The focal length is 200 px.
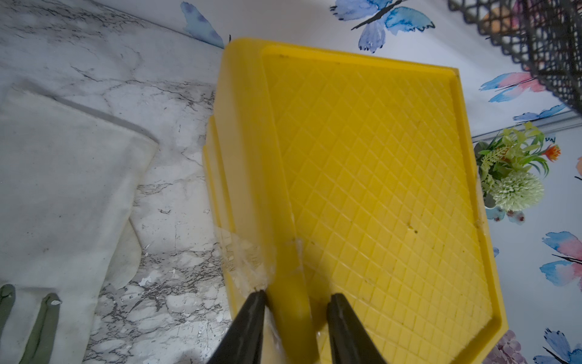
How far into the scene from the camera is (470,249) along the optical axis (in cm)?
15.7

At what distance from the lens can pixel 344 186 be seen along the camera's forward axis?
108 millimetres

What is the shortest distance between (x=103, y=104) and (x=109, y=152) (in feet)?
0.183

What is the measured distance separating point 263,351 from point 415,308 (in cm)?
9.1

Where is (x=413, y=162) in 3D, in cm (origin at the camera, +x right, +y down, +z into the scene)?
(8.1, -1.5, 13.8)

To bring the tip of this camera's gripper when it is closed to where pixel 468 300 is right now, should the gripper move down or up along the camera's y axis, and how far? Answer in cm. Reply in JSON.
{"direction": "down", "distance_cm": 2.7}

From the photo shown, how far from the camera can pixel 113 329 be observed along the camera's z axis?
22.4 cm

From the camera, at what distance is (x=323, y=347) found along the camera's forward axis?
0.278 feet

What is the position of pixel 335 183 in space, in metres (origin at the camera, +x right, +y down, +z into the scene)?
(0.022, -0.001, 0.106)

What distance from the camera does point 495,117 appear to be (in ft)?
1.605

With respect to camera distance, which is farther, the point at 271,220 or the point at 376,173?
the point at 376,173

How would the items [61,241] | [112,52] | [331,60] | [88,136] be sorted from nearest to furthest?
1. [331,60]
2. [61,241]
3. [88,136]
4. [112,52]

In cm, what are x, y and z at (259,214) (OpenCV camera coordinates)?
(-1.5, 1.1, 8.5)

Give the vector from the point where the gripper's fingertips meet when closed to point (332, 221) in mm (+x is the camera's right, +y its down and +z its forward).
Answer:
(19, -34, 7)

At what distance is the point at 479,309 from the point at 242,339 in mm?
182

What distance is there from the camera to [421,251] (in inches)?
5.08

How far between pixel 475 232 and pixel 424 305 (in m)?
0.083

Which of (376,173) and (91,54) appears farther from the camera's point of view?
(91,54)

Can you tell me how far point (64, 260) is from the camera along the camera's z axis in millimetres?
202

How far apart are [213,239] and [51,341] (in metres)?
0.165

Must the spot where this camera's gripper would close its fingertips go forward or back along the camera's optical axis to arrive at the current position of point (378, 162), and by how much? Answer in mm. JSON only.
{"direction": "forward", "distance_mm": 27}

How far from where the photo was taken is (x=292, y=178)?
9.5 cm

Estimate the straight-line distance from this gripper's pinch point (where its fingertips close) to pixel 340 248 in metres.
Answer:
0.032

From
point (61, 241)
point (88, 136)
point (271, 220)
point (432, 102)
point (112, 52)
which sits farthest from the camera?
point (112, 52)

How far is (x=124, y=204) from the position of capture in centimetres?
22.5

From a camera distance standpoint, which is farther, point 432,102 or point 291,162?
point 432,102

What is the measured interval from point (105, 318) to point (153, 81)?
26.5 cm
